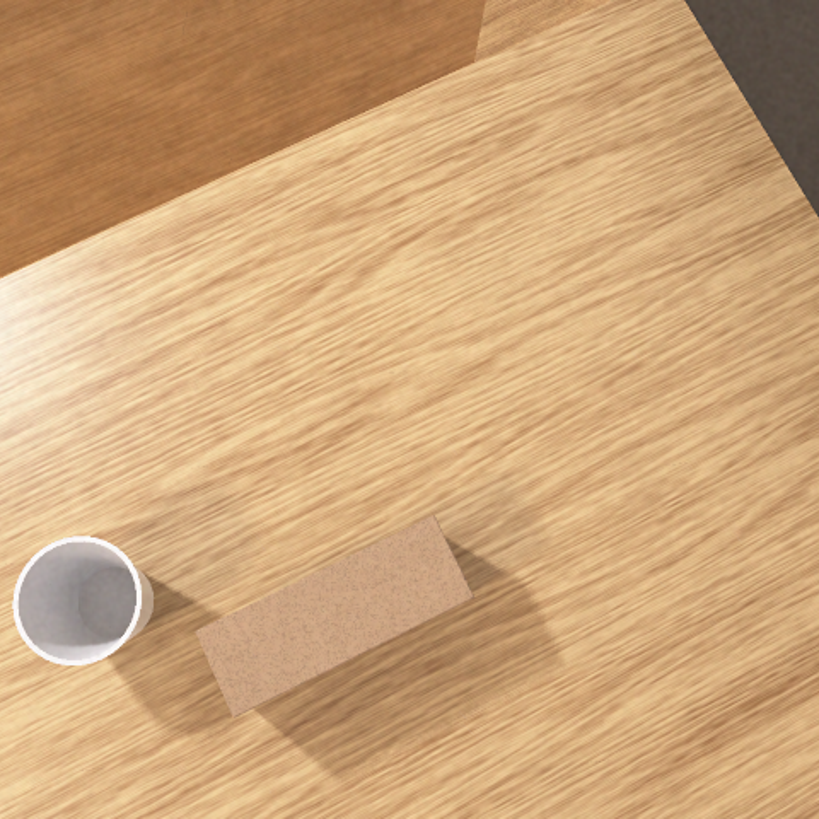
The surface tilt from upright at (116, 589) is 90 degrees.
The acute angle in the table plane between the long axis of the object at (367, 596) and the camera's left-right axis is 26 degrees.
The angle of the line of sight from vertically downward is 12 degrees.
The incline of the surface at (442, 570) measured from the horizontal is 0 degrees.
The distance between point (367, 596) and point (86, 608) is 0.21 m.
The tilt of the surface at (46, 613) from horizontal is 83 degrees.
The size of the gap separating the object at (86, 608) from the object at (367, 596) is 0.03 m.
